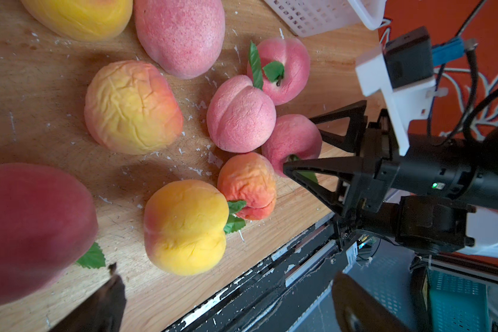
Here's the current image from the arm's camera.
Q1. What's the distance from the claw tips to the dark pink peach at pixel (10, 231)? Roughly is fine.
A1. 11 cm.

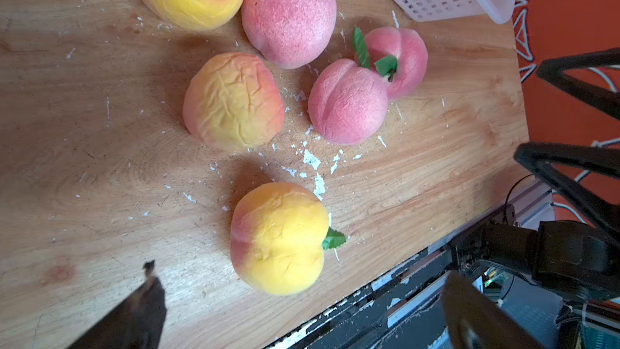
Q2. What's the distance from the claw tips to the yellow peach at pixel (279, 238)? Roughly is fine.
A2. 9 cm.

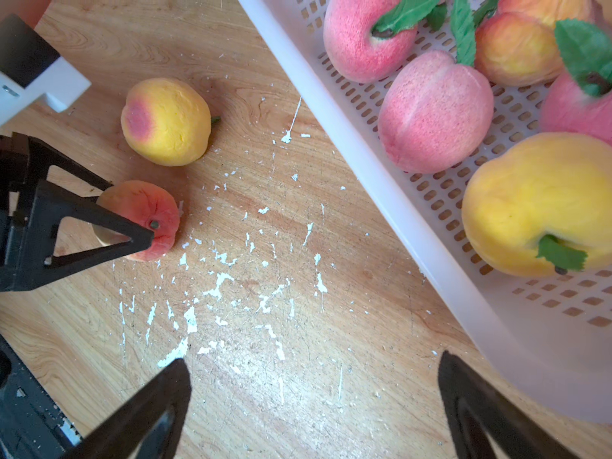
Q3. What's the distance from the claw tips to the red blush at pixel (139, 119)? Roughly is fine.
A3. 25 cm.

